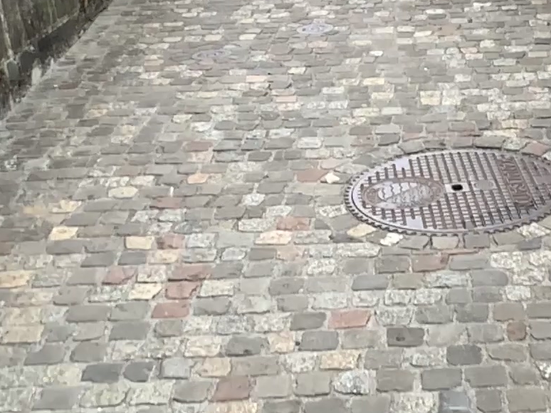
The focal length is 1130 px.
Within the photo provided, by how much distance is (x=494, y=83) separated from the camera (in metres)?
4.68

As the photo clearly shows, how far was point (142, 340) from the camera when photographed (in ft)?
9.79

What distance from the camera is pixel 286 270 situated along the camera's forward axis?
3.28 meters

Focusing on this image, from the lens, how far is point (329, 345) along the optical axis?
2857 millimetres

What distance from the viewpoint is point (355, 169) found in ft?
13.0

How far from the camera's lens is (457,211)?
139 inches

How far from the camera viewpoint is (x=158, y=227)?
3.66m

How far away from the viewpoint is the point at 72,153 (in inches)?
174

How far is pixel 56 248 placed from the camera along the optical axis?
11.7 feet
